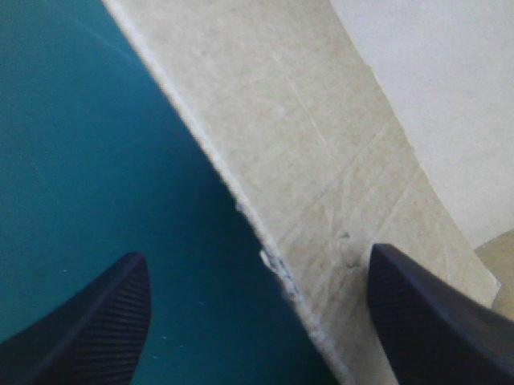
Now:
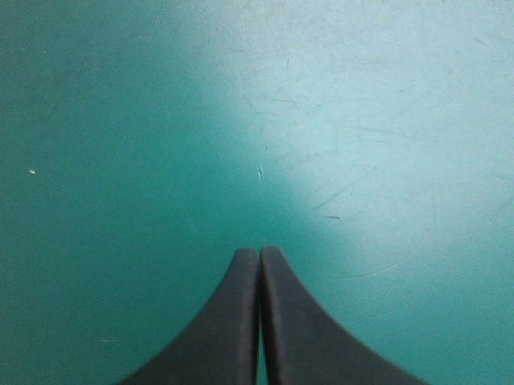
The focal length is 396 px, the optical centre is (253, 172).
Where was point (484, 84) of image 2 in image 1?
out of view
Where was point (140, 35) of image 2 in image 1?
out of view
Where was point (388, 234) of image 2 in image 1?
out of view
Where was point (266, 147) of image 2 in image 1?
out of view
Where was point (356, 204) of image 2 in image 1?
out of view
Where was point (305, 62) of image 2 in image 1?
out of view
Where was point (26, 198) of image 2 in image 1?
out of view
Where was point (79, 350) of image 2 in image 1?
out of view
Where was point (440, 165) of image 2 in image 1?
out of view
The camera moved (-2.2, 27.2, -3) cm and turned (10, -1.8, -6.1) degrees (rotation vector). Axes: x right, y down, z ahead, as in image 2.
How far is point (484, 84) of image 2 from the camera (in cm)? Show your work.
In image 1: out of view, so can't triangulate
Depth ≈ 22.6 cm
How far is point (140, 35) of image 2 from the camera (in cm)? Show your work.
In image 1: out of view, so can't triangulate
Depth ≈ 23.7 cm
